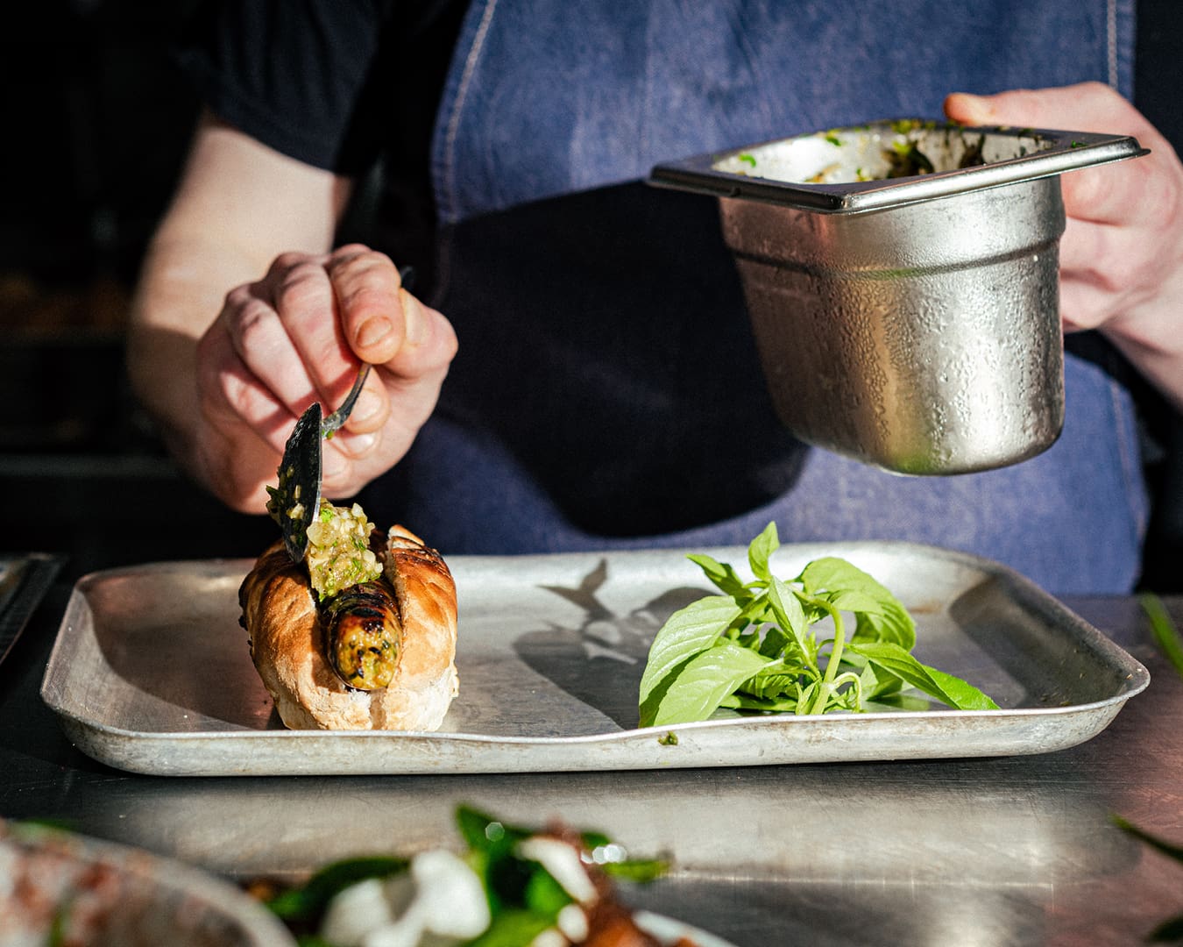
Pixel (1153, 800) is how far from the camera?
0.635 m
How far into the scene is the stainless steel container, counting from the camera?
0.689 m
Which sits further from the lens, the fresh basil sprig or pixel (1097, 68)?
pixel (1097, 68)
Tell me the distance from the viewpoint to the metal serving tray at (563, 675).
0.719 m
Of pixel (363, 345) and pixel (917, 85), which is a longer way from the camera?
pixel (917, 85)
